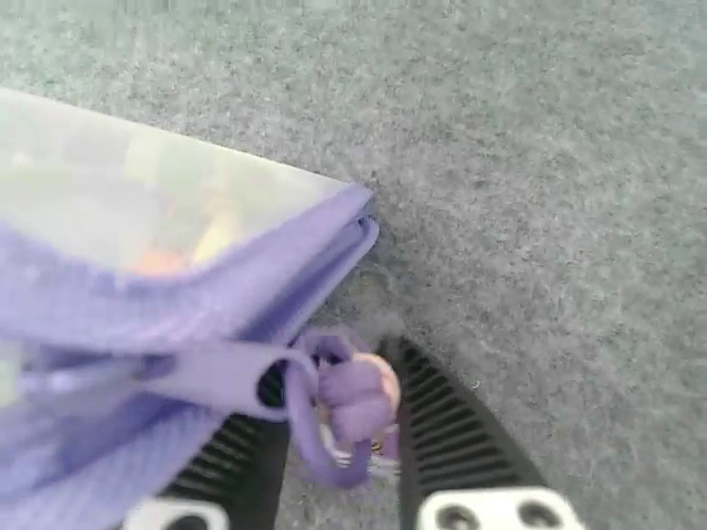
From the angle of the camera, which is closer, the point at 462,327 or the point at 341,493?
the point at 341,493

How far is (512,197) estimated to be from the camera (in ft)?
0.762

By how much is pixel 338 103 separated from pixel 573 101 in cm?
12.0

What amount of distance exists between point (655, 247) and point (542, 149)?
68mm

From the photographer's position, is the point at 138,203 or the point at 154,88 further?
the point at 154,88

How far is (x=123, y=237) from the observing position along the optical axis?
217 millimetres

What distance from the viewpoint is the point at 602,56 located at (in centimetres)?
26.2

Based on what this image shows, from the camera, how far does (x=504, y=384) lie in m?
0.198

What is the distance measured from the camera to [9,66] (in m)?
0.299

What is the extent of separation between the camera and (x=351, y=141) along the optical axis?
0.832 feet

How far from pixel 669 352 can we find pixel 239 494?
182mm

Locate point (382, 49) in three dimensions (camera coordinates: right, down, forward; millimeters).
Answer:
(10, -121, 278)

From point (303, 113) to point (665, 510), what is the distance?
0.235 meters

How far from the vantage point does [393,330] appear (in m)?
0.211

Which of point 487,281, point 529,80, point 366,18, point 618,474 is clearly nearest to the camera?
point 618,474

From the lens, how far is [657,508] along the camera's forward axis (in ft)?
0.578

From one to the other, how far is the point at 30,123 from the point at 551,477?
291 mm

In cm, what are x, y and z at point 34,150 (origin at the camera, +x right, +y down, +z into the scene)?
(-15.9, -5.6, 24.0)

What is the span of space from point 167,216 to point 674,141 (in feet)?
0.779

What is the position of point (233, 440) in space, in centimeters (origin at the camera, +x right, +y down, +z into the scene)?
(-2.4, 3.2, 9.3)

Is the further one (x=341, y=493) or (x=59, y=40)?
(x=59, y=40)

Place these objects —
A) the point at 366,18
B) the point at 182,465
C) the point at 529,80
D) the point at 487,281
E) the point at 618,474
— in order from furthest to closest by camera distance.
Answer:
the point at 366,18, the point at 529,80, the point at 487,281, the point at 618,474, the point at 182,465

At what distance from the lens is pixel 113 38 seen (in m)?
0.301
